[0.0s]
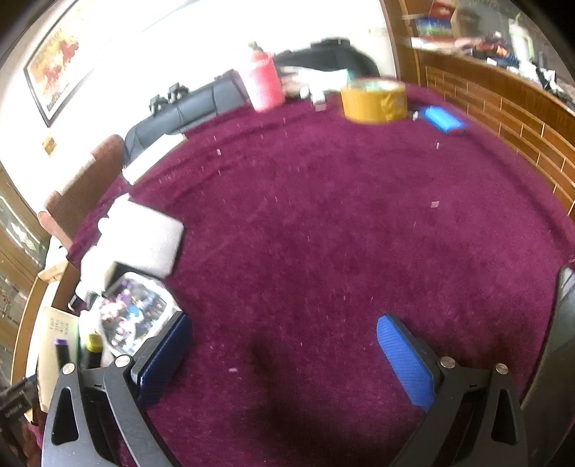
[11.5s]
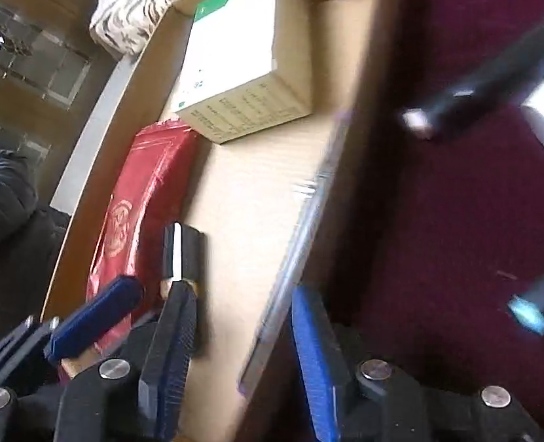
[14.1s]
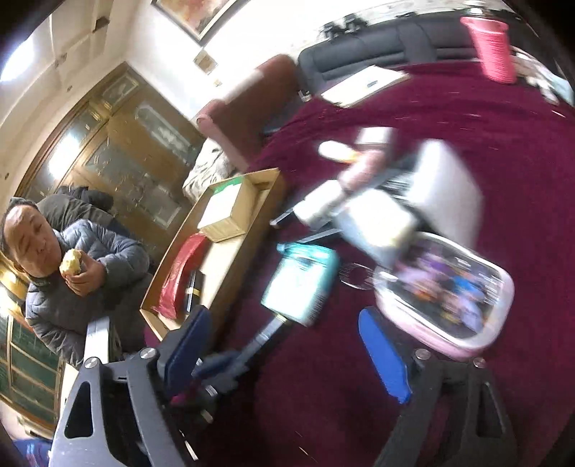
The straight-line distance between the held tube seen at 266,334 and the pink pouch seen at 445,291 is 170mm.
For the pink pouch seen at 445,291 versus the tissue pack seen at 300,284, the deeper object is the tissue pack.
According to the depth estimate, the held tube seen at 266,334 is 213mm from the camera.
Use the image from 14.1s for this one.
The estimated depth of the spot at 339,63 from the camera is 997mm.
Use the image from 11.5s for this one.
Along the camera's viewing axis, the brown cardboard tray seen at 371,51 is 177mm out.
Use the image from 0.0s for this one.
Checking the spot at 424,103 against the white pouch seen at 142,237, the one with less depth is the white pouch seen at 142,237.
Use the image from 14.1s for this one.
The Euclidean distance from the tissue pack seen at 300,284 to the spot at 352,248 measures 65mm.
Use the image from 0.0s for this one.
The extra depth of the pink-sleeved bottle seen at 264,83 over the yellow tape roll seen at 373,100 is 149mm.
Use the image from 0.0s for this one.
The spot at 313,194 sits 195mm from the camera.
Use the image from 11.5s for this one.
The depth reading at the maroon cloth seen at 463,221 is 154mm.
